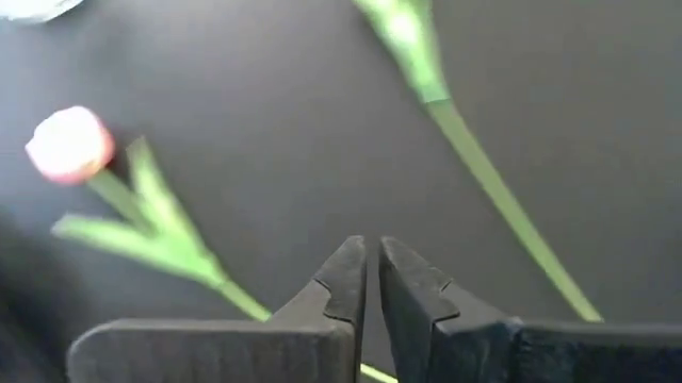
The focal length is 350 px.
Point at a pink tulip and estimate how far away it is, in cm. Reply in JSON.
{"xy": [69, 147], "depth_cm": 22.0}
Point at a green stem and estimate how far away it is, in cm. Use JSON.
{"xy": [108, 185], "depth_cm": 23.5}
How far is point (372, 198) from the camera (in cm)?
23.3
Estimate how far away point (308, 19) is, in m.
0.251
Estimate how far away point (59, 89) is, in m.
0.245
